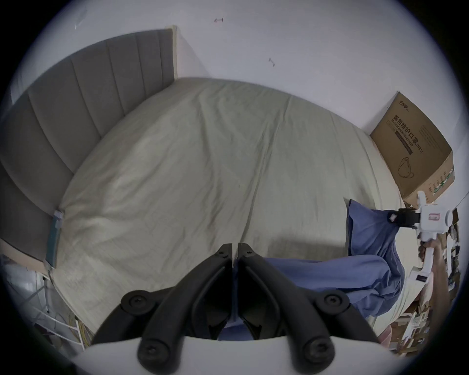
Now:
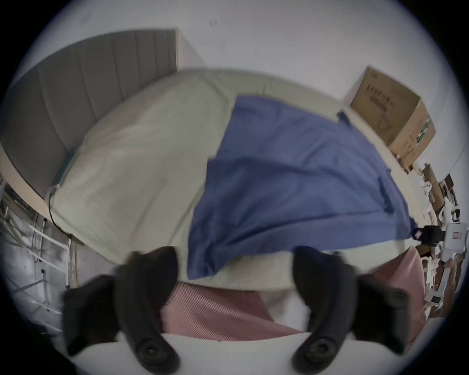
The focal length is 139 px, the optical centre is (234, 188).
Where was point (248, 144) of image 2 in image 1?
hidden
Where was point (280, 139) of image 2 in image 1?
hidden
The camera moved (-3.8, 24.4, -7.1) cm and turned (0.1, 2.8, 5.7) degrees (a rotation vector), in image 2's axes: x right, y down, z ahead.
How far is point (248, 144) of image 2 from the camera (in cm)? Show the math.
Match in image 1: hidden, so can't triangulate
Depth by eye: about 25.7 cm
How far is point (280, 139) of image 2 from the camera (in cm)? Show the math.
Match in image 1: hidden, so can't triangulate
Depth by eye: about 28.3 cm
